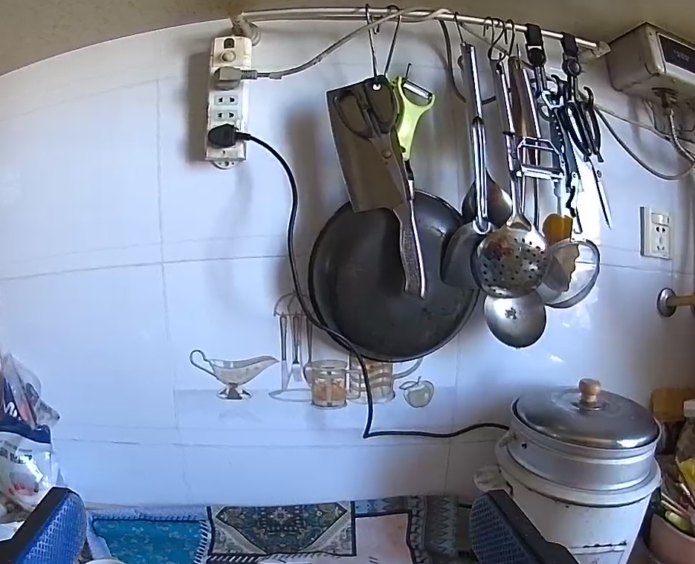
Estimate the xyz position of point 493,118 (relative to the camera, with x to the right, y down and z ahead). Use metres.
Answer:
(0.210, -0.235, 0.600)

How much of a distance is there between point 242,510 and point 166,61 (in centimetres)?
73.6

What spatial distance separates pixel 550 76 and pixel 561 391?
46.5 centimetres

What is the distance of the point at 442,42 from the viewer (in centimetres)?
64.3

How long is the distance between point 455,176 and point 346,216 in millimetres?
190

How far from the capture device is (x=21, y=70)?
0.600 metres

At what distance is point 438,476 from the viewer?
69.9cm

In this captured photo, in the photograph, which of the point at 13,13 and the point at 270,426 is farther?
the point at 270,426

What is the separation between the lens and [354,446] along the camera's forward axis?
0.686 metres

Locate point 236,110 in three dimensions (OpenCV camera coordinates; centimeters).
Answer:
(-14.6, -24.6, 60.2)

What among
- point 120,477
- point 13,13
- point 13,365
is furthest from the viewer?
point 120,477

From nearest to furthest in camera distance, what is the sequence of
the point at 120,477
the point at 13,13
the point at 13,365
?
1. the point at 13,13
2. the point at 13,365
3. the point at 120,477

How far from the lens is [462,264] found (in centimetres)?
59.7

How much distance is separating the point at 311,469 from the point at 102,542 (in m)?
0.380

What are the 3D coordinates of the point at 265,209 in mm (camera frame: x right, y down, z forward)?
(-115, -106, 651)

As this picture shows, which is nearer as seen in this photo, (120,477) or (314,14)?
(314,14)

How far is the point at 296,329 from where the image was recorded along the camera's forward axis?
0.667 metres

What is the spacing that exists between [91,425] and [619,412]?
2.694ft

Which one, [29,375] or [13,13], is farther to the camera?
[29,375]

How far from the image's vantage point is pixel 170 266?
648mm

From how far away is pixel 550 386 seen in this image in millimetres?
701

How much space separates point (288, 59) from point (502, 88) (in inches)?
12.06

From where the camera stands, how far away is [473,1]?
540mm
